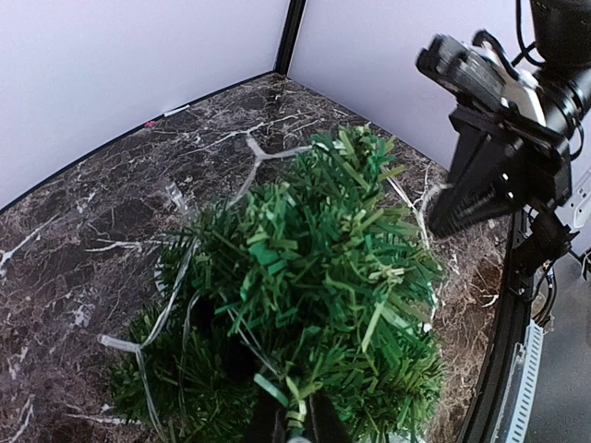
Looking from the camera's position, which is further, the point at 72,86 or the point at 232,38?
the point at 232,38

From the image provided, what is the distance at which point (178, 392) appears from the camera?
0.379ft

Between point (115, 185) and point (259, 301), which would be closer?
point (259, 301)

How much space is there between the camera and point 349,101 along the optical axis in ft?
2.645

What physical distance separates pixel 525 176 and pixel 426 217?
38.0 centimetres

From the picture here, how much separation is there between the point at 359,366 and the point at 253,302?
42 millimetres

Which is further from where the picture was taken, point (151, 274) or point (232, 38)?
point (232, 38)

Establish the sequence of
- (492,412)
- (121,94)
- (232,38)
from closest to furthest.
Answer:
(492,412) < (121,94) < (232,38)

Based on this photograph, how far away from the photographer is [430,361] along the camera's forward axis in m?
0.124

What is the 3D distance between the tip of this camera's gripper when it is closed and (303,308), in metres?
0.028

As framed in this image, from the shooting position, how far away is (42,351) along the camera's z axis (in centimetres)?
26.7

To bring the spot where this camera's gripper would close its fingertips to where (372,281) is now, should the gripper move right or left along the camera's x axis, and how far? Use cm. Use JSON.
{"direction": "right", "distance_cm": 2.3}

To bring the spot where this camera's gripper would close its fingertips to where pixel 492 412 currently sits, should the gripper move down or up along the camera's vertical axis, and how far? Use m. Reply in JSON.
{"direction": "down", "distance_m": 0.212}

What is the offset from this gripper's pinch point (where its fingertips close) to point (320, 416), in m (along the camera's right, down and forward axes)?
(0.006, -0.006, -0.024)

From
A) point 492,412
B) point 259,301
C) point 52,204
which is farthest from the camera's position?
point 52,204

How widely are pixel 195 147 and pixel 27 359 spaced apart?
16.75 inches

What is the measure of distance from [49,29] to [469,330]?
75.9 centimetres

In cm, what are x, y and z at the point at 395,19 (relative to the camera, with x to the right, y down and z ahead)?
(25.1, -47.1, 60.3)

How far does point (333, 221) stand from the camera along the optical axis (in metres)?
0.095

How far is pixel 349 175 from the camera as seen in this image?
9.9 centimetres

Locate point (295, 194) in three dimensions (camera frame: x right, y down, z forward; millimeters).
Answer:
(2, -9, 104)

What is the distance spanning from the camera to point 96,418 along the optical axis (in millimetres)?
244

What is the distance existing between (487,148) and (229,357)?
19.5 cm

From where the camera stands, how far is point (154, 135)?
1.748 ft

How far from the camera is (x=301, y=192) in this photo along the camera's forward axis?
104mm

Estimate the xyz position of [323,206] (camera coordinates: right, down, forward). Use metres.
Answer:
(0.011, -0.005, 0.099)

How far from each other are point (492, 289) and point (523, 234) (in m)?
0.220
